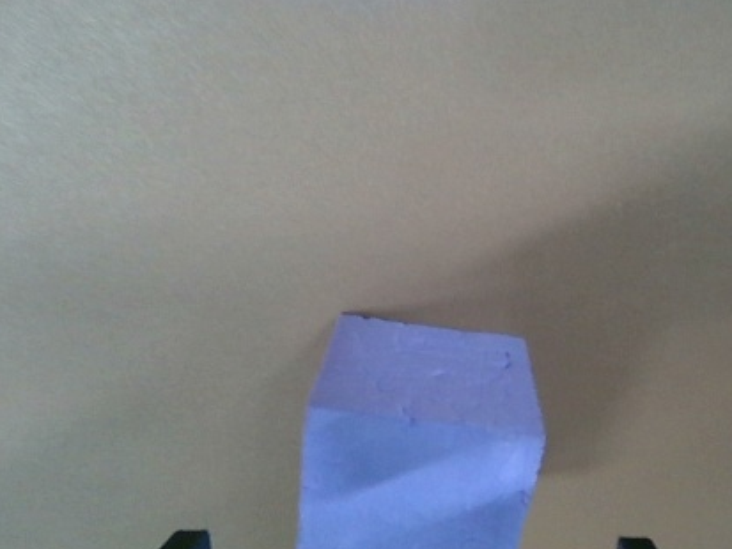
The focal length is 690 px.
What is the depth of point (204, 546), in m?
0.15
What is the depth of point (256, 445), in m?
0.24
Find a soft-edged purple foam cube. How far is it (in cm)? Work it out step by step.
Position in the image: (415, 456)
Edges: (301, 447), (537, 473)
Size in pixels = sqrt((537 - 301)^2 + (473 - 447)^2) = 237 px
Physical size ≈ 6.2 cm
Depth = focal length * physical size / size in pixels = 690 * 6.2 / 237 = 18.1 cm
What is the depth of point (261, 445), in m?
0.24
